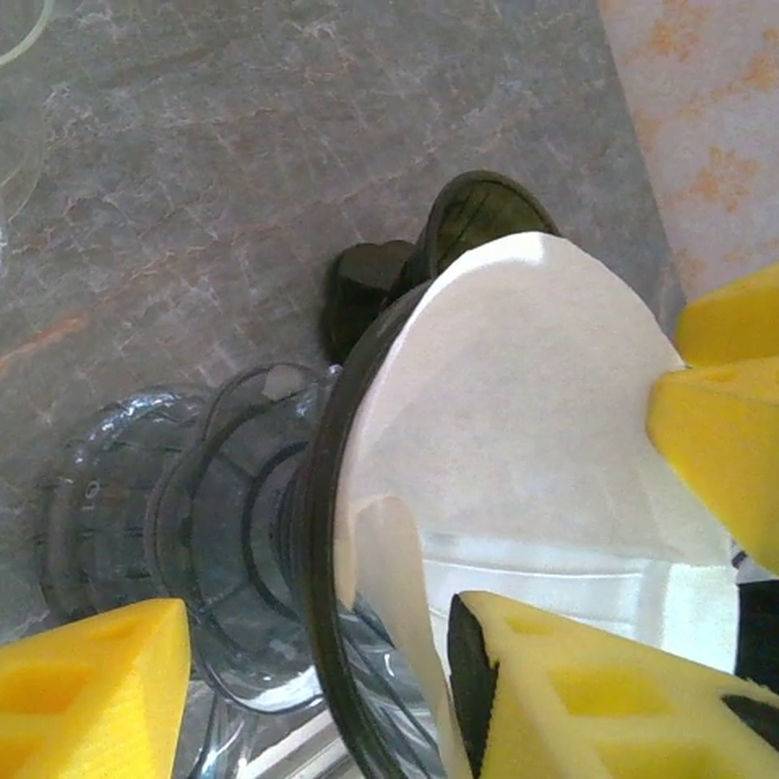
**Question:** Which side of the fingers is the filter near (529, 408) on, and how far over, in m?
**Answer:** About 0.045 m to the right, I think.

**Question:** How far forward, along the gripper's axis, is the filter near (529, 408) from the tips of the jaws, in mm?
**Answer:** 54 mm or so.

